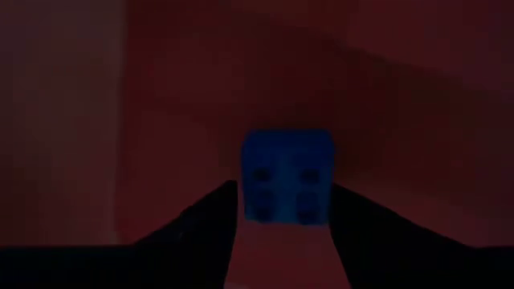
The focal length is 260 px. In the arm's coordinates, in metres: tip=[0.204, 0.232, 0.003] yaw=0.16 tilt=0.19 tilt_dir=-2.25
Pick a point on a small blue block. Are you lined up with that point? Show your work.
Small blue block: at (288, 174)
Spot straight below the gripper: (285, 190)
Gap right in the image ~ 0.002 m
Gap up in the image ~ 0.016 m
Image right, in the arm's axes = (cos(yaw), sin(yaw)) = (cos(0.16), sin(0.16)) = (0.987, 0.159)
Image up, in the arm's axes = (-sin(yaw), cos(yaw)) = (-0.159, 0.987)
Move = gap right * image right + gap up * image up = 0.002 * (0.987, 0.159) + 0.016 * (-0.159, 0.987) = (-0.001, 0.016) m
Target = tip + move = (0.204, 0.232) + (-0.001, 0.016) = (0.203, 0.248) m
Distance to move = sqrt((-0.001)**2 + 0.016**2) = 0.016 m
Lined up (within 0.02 m)? 0.016 < 0.02, so yes
